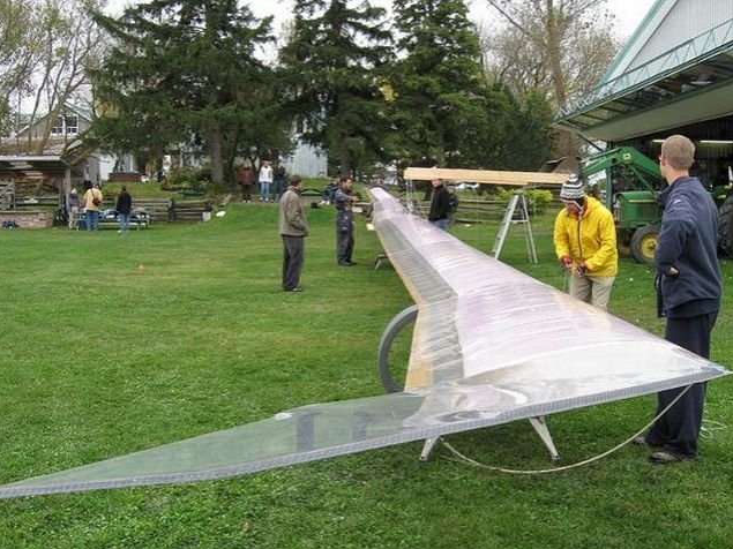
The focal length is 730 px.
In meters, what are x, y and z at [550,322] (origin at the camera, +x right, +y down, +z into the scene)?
(0.92, 0.24, 3.66)

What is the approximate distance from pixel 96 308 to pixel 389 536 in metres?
6.93

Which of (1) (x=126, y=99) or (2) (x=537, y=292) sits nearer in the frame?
(2) (x=537, y=292)

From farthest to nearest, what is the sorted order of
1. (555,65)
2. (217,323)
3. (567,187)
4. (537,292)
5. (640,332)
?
(555,65) > (217,323) > (567,187) > (537,292) > (640,332)

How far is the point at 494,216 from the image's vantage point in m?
24.8

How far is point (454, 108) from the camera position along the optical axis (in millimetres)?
29037

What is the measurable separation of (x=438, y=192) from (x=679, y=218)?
9.01 m

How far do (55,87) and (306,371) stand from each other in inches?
1616

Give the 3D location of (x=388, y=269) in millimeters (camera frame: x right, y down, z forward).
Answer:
(398, -95, 13275)

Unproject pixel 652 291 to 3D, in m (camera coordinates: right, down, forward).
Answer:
(3.98, 0.23, 10.19)

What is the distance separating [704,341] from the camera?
13.5 feet

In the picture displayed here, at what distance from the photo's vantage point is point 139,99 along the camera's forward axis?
91.2 ft

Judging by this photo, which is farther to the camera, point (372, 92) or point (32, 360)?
point (372, 92)

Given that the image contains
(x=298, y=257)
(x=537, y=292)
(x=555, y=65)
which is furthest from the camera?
(x=555, y=65)

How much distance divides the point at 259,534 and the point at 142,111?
26823mm

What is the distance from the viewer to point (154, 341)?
7482 mm

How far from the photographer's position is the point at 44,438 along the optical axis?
15.3 feet

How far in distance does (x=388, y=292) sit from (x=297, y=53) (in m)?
20.3

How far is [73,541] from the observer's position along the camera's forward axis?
11.2 ft

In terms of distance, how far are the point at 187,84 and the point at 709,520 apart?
28407 mm

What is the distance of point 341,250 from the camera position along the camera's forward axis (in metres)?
14.1

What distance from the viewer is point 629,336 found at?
10.5ft

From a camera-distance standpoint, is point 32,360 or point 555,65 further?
point 555,65
